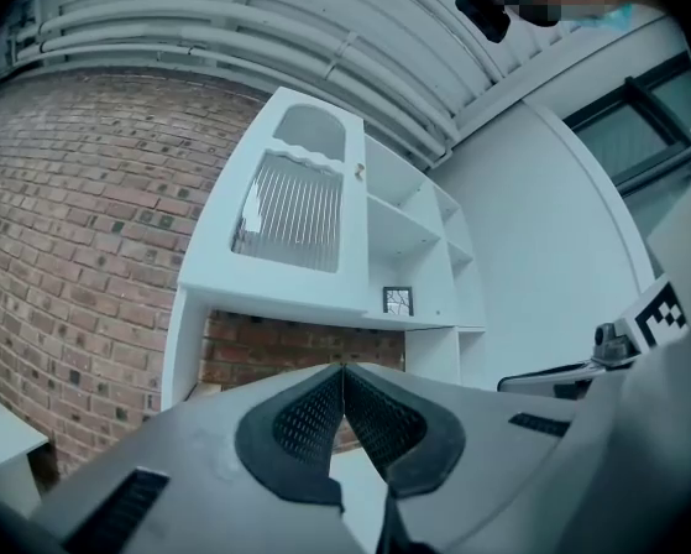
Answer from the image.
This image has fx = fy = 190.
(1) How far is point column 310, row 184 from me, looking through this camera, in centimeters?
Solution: That's 35.6 cm.
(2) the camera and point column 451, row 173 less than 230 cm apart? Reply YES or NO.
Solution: YES
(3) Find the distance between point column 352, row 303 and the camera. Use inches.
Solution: Point column 352, row 303 sits about 12.4 in away.
